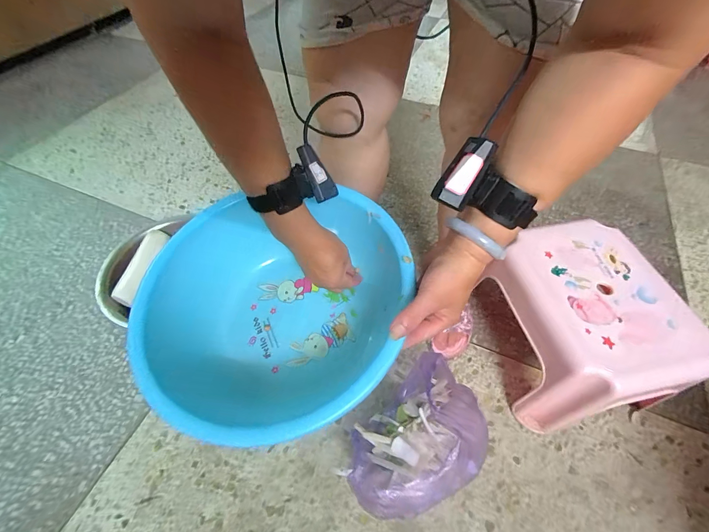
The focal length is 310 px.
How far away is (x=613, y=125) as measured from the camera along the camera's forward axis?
251mm

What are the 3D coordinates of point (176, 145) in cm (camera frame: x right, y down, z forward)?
(-68.0, -45.9, 119.2)

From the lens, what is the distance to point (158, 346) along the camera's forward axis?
0.377m

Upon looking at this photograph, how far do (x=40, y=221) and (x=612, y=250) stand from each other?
1515 millimetres

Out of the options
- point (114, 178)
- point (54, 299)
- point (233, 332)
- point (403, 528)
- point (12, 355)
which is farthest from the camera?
point (114, 178)

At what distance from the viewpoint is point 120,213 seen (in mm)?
999

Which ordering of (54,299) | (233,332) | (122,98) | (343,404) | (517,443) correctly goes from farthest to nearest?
(122,98)
(54,299)
(517,443)
(233,332)
(343,404)

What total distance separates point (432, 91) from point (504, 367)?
4.271 ft

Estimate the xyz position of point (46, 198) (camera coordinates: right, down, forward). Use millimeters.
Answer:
(-989, -217, 1000)

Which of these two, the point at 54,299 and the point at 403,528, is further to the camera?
the point at 54,299

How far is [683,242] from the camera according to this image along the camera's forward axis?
93.7 cm

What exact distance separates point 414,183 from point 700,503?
99.7 centimetres

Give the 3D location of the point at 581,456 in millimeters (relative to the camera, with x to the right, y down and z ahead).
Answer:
(459, 383, 627)

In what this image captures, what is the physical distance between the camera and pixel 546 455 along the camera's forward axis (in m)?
0.627

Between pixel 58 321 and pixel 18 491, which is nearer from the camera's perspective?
pixel 18 491

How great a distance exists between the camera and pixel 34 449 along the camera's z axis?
622mm

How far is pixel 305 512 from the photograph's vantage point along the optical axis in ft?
1.878

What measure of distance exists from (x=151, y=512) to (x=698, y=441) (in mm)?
1093

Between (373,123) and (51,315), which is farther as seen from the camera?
(51,315)

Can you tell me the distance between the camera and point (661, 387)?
0.500 meters

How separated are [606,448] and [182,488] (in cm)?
84.4

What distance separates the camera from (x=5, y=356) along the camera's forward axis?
28.21 inches

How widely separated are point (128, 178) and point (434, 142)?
1127 mm
